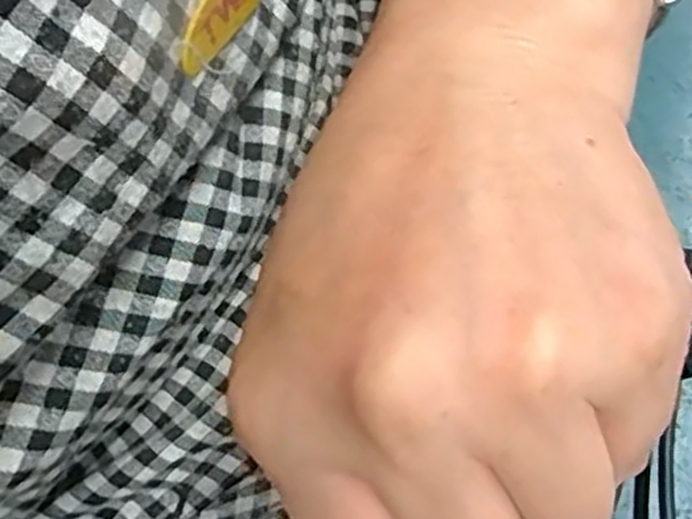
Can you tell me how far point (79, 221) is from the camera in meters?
0.166

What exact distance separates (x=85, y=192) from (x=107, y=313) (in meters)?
0.041

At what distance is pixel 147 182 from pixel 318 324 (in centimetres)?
7.1

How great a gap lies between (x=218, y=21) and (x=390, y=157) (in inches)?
2.46

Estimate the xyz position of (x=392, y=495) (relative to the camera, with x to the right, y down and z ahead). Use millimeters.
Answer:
(8, 38, 124)

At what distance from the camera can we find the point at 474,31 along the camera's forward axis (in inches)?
5.77

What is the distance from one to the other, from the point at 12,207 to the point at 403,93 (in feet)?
0.241

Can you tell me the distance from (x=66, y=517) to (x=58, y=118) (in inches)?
5.68

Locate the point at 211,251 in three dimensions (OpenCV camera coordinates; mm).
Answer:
(-32, -2, 204)

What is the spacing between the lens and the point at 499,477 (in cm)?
11.9

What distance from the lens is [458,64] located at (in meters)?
0.144

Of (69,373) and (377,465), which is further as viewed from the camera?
(69,373)

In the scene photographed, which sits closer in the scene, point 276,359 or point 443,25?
point 276,359

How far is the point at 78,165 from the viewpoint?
15.9 cm

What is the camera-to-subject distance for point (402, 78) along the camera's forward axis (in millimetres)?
147

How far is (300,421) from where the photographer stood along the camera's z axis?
0.391 ft

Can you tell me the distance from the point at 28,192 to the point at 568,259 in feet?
0.324

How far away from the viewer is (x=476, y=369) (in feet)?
0.356

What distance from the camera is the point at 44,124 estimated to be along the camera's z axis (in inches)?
5.79

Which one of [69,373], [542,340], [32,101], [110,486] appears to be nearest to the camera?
[542,340]

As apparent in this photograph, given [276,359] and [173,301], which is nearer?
[276,359]

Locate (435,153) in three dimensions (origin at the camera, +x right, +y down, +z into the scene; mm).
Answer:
(16, -18, 132)

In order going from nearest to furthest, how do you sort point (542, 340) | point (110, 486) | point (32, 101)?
point (542, 340) → point (32, 101) → point (110, 486)
